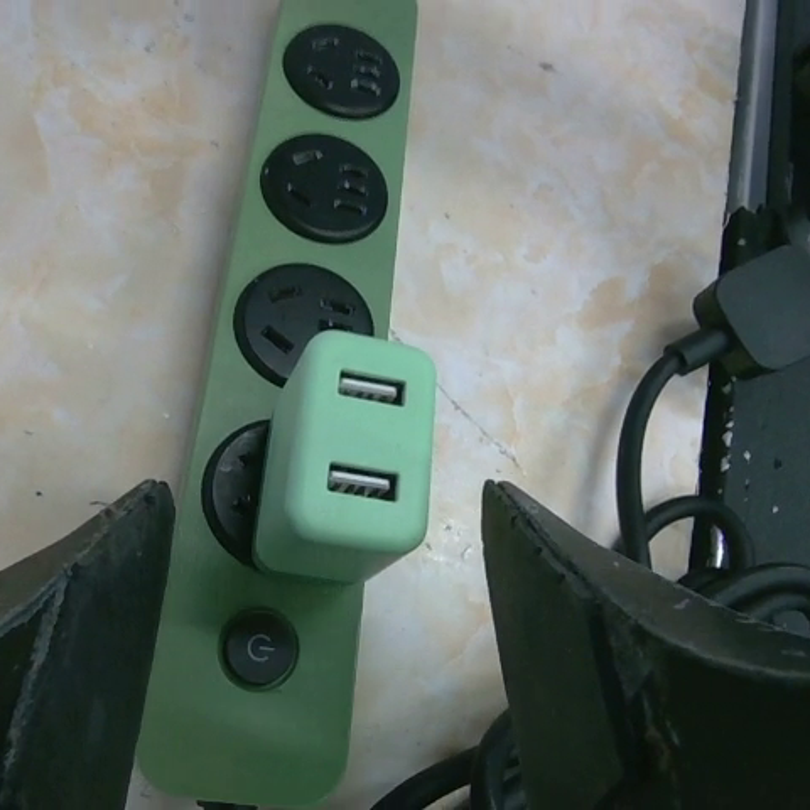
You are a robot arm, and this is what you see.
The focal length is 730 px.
Moving straight from the camera at a steady speed, which of the plug or the green power strip would be reached later? The green power strip.
Is `depth(the plug) - depth(the green power strip)` negative or positive? Negative.
